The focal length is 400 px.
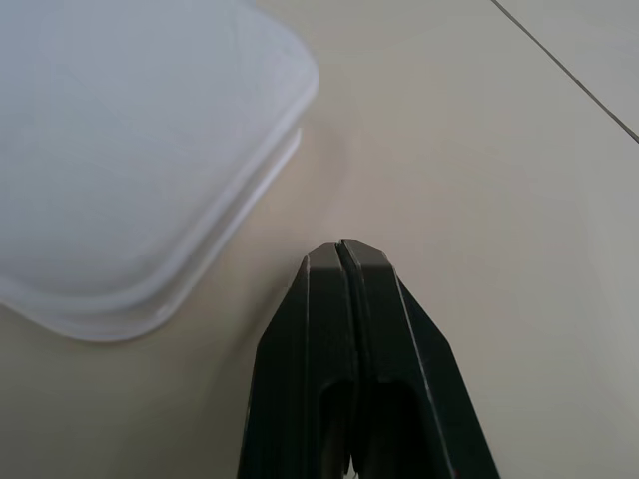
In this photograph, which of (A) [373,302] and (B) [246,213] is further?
(B) [246,213]

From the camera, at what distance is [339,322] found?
6.2 centimetres

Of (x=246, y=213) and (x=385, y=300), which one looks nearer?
(x=385, y=300)

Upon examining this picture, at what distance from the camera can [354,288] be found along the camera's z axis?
2.68 inches

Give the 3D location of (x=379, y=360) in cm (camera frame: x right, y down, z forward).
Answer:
(1.0, 1.8, 5.8)

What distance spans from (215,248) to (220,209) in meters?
0.014

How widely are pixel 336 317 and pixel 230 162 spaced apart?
0.152ft

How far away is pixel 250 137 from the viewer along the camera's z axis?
0.094 m

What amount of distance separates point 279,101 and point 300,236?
0.035 metres

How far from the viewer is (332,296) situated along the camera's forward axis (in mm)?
66

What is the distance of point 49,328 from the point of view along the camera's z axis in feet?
0.266

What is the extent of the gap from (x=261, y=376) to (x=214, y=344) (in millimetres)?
35

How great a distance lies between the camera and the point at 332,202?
11.3 cm

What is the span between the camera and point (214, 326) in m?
0.091

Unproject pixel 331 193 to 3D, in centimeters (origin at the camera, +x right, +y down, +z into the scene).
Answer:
(0.5, -1.3, 11.4)

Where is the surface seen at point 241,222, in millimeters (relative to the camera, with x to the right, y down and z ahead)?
(-19, -4, 102)

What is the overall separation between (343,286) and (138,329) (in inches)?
1.85

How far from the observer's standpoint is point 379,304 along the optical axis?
65 millimetres

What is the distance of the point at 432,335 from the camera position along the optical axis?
63mm
